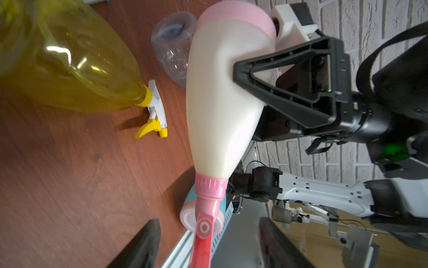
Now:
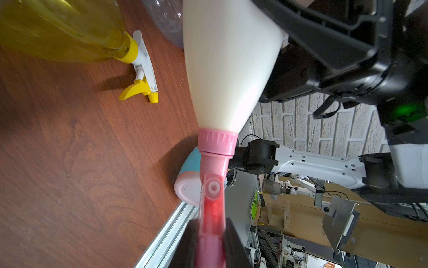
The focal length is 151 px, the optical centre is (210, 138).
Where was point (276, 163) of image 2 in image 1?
[280, 191]
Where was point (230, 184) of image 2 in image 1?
[236, 212]
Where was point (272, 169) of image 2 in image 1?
[277, 196]
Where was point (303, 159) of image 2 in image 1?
[307, 187]
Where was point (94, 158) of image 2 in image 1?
[110, 189]
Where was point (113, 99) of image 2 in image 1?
[129, 137]
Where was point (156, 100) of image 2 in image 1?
[166, 135]
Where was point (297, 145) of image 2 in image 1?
[304, 170]
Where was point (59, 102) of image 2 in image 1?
[88, 142]
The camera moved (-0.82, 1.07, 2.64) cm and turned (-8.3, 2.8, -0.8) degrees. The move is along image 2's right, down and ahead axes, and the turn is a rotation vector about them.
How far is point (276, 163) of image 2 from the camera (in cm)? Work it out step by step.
Match in image 1: (280, 191)
Lens distortion: small
Corrected for the turn = (280, 191) rotated by (8.3, -2.8, 0.8) degrees = (268, 168)
Shift in x = 268 - 276 = -8 px, too small to triangulate
Estimated depth ≈ 39.3 cm
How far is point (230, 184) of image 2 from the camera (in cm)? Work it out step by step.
Match in image 1: (236, 212)
Lens distortion: small, but non-square pixels can throw off triangulation
Estimated depth ≈ 52.0 cm
